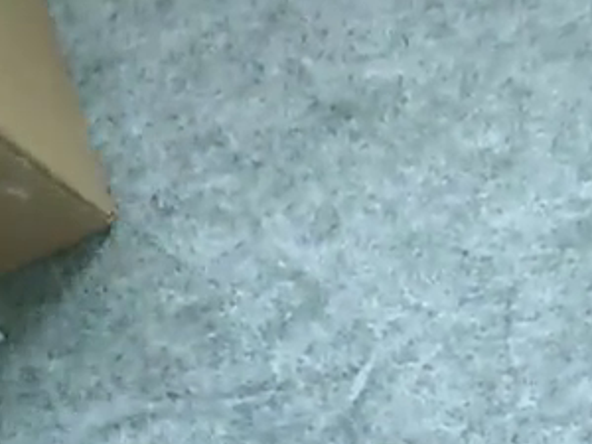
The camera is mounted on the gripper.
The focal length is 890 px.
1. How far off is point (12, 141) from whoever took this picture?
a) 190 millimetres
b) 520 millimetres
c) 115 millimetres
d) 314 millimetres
a)
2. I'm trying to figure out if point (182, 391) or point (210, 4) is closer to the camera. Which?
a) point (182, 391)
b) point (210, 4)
a)
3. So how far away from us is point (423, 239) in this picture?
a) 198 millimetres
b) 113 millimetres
a)
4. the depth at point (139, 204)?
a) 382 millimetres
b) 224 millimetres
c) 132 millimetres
b)
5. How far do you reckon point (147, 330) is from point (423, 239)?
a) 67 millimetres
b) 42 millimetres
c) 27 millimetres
a)
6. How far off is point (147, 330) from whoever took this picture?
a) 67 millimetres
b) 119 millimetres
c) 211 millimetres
c)
